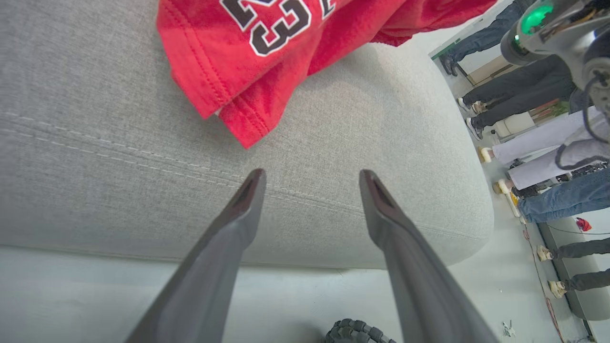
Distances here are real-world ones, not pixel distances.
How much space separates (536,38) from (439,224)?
22.6 centimetres

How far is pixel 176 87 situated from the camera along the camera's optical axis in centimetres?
13.3

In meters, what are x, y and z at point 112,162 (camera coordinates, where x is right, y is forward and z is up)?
(-0.105, 0.124, 0.001)

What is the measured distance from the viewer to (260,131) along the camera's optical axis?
13.0cm

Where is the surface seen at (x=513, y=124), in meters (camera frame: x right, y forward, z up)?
(1.986, 2.131, 0.384)

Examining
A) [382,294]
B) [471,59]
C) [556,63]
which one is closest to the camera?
[382,294]

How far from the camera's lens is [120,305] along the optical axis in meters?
0.316

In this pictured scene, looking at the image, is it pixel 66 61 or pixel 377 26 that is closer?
pixel 66 61

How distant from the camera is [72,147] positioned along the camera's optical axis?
11.3 cm

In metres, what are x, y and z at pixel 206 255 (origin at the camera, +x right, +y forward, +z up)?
(-0.027, 0.063, -0.025)

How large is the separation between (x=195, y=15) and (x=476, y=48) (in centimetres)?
312.3

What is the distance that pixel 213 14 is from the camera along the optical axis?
0.336ft

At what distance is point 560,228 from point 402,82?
2.535 meters

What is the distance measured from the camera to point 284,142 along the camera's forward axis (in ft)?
0.567

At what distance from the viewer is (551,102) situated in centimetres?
154.8

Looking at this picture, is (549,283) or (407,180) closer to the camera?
(407,180)

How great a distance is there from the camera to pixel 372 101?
0.798 feet

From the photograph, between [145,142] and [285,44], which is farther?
[145,142]

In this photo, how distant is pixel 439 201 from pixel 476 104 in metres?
2.146

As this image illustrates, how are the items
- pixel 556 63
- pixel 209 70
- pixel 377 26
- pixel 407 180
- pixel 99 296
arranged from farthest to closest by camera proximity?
1. pixel 556 63
2. pixel 99 296
3. pixel 407 180
4. pixel 377 26
5. pixel 209 70

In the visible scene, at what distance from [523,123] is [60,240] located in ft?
9.653

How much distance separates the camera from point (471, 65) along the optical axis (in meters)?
2.572

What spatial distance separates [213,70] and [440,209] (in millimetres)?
316
